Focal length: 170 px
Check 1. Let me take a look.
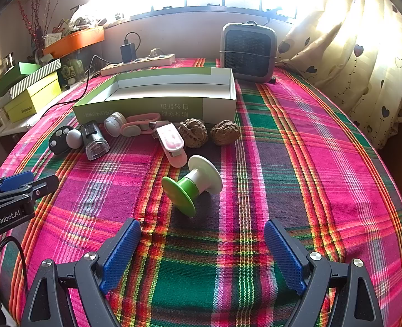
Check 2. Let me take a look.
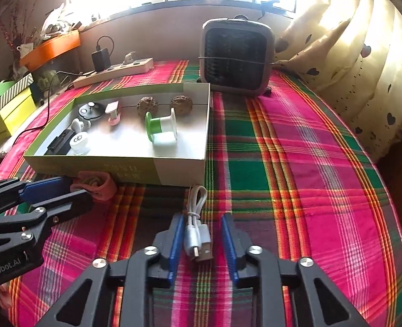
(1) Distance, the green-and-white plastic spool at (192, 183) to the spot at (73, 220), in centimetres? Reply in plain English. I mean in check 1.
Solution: Approximately 11.1 cm.
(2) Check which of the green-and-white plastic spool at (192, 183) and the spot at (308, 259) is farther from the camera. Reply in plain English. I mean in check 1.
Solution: The green-and-white plastic spool at (192, 183) sits farther back.
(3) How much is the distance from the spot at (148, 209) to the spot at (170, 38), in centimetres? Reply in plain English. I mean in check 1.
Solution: Estimated: 66.4 cm.
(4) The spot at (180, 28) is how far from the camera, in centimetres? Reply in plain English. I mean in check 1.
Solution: It's roughly 49.9 cm from the lens.
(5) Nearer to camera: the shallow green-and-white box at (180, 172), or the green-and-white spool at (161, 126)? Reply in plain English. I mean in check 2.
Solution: The shallow green-and-white box is nearer the lens.
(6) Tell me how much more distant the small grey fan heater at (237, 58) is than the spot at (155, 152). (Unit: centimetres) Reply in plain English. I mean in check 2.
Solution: 4.5 cm behind.
